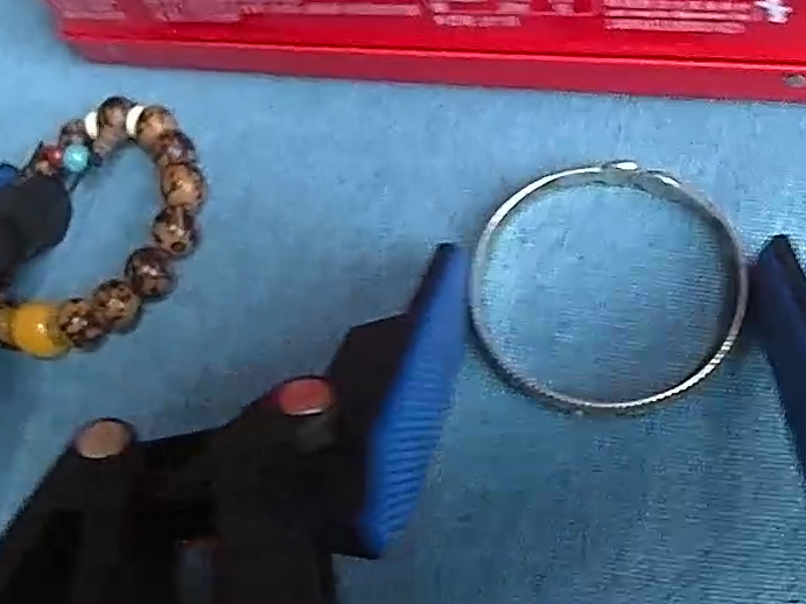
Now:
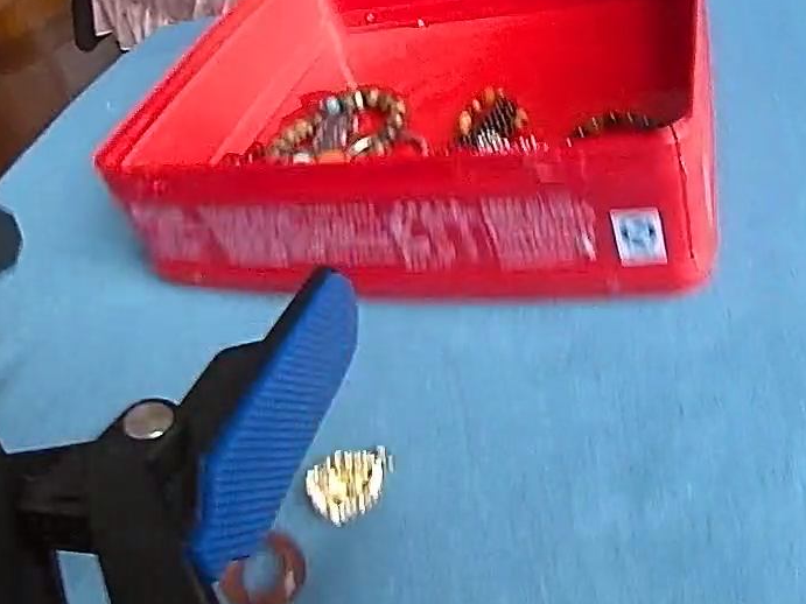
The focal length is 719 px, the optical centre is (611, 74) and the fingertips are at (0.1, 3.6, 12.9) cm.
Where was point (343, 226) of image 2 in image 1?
out of view
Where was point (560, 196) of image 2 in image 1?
out of view
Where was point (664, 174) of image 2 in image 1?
out of view
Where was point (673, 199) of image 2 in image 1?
out of view
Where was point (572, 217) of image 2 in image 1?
out of view
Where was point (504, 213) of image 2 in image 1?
out of view
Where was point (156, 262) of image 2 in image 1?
[63, 33]
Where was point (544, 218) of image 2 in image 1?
out of view
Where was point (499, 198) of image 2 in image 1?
out of view
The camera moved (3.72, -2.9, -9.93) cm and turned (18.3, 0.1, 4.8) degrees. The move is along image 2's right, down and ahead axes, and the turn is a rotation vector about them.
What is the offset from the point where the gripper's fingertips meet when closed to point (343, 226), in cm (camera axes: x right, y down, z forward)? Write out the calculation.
Same point in image 1: out of view, so can't triangulate
Estimated depth ≈ 23.0 cm
Right of the camera ≈ -9.2 cm
Down from the camera ≈ 5.2 cm
Offset = (right, down, depth) - fingertips = (-9.2, 5.2, 23.0) - (0.1, 3.6, 12.9) = (-9.3, 1.6, 10.1) cm
Is that point where the fingertips would close? no
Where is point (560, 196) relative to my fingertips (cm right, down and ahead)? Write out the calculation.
Same point in image 1: out of view, so can't triangulate
Estimated depth ≈ 21.3 cm
Right of the camera = (x - centre x) · depth / focal length = (560 - 611) · 21.3 / 719 = -1.5 cm
Down from the camera = (y - centre y) · depth / focal length = (196 - 74) · 21.3 / 719 = 3.6 cm
Offset = (right, down, depth) - fingertips = (-1.5, 3.6, 21.3) - (0.1, 3.6, 12.9) = (-1.6, 0.0, 8.4) cm
Is that point where the fingertips would close? no
